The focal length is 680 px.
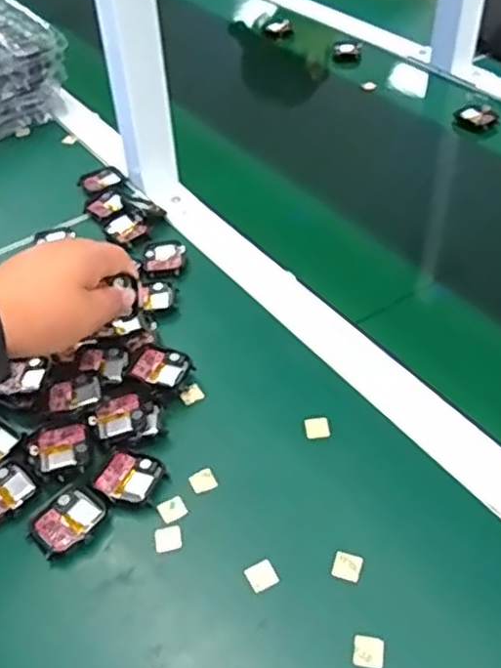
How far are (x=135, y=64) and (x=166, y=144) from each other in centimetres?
8.2

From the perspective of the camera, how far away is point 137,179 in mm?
710

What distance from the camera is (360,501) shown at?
443 millimetres

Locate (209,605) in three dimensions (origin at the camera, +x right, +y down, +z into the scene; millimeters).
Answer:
(-24, 158, 401)

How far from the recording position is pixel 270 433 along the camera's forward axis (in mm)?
486

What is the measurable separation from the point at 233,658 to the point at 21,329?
22.7 cm

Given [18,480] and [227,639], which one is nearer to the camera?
[227,639]

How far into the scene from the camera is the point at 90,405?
1.578 ft

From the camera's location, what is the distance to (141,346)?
1.736ft

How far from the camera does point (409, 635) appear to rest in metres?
0.38

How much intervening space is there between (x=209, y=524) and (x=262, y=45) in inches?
52.91

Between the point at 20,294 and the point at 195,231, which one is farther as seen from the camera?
the point at 195,231

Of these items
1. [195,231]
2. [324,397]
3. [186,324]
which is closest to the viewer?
[324,397]

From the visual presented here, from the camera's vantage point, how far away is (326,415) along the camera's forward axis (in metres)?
0.49

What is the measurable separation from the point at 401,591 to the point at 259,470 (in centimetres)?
11.8

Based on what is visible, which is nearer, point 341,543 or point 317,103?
point 341,543

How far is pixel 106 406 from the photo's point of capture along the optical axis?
1.583ft

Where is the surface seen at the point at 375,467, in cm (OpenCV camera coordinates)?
(8.3, 8.9, 45.7)

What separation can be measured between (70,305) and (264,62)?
1302mm

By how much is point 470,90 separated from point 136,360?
2.058 feet

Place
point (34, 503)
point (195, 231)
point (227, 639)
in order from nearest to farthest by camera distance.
point (227, 639) → point (34, 503) → point (195, 231)

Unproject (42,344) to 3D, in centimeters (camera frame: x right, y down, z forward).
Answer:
(-13.2, 0.7, 43.3)

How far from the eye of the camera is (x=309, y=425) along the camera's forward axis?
487 mm
